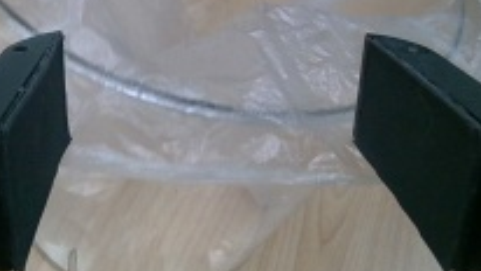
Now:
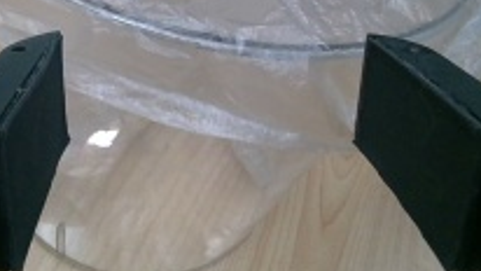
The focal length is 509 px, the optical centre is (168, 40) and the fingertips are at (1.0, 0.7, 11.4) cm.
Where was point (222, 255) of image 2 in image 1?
out of view
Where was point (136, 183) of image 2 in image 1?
[142, 205]
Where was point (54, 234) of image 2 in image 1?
[67, 258]
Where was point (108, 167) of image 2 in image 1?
[115, 191]
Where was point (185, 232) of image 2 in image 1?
[190, 253]
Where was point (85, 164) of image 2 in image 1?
[92, 187]
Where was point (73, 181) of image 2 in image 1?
[81, 202]
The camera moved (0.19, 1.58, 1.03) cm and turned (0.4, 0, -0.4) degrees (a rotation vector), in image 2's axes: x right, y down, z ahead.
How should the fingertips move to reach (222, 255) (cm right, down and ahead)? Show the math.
Match in image 1: out of view, so can't triangulate
Depth ≈ 23.1 cm
Right of the camera ≈ 2.5 cm
Down from the camera ≈ 9.9 cm
From the fingertips = (right, down, depth) - fingertips = (2.5, 9.9, 23.1) - (1.0, 0.7, 11.4) = (1.5, 9.2, 11.7) cm
Between the fingers? no
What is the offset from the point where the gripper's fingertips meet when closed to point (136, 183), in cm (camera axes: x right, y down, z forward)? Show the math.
Match in image 1: (142, 205)
Lens distortion: small
With the camera's turn undone = (142, 205) rotated by (-0.4, 0, 0.4) degrees = (141, 209)
Disparity in y = 209 - 183 = 26 px
Pixels from centre = 209 - 40 = 169 px
Depth = (focal length * move down - pixels from centre * move ahead) / disparity = (509 * 1.58 - 169 * 1.03) / 26 = (804.22 - 174.07) / 26 = 630.15 / 26 = 24.2 cm
Right of the camera = (x - centre x) * depth / focal length = (136 - 168) * 24.2 / 509 = -1.5 cm
Down from the camera = (y - centre y) * depth / focal length = (183 - 40) * 24.2 / 509 = 6.8 cm
From the fingertips = (right, down, depth) - fingertips = (-1.5, 6.8, 24.2) - (1.0, 0.7, 11.4) = (-2.5, 6.1, 12.8) cm
Between the fingers? no
